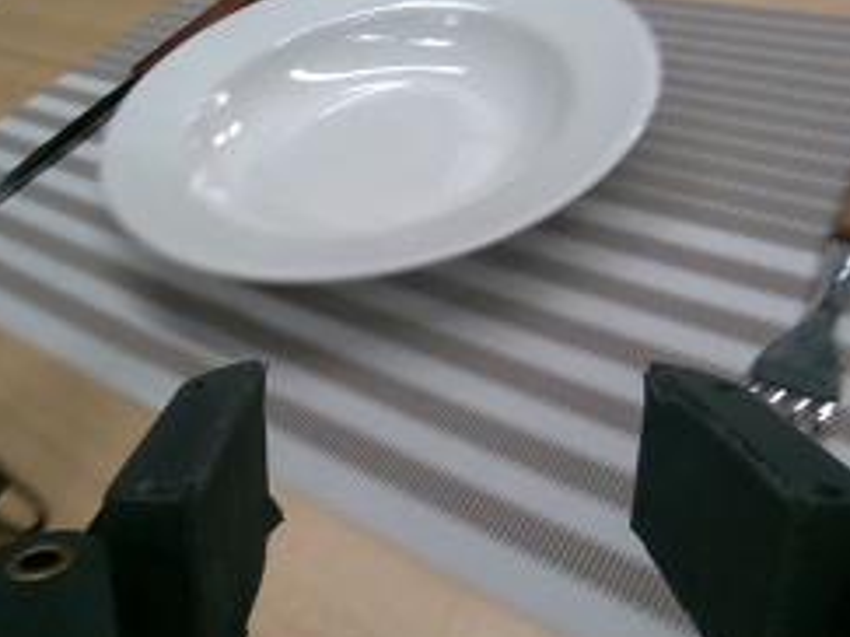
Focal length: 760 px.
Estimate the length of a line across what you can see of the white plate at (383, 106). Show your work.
Physical span ≈ 20.7 cm
Edge pixels: (103, 189), (660, 50)
Apparent span = √((660 - 103)² + (189 - 50)²) = 574 px
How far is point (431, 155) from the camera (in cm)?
30.4
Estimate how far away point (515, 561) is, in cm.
19.6
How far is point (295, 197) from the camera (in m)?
0.302
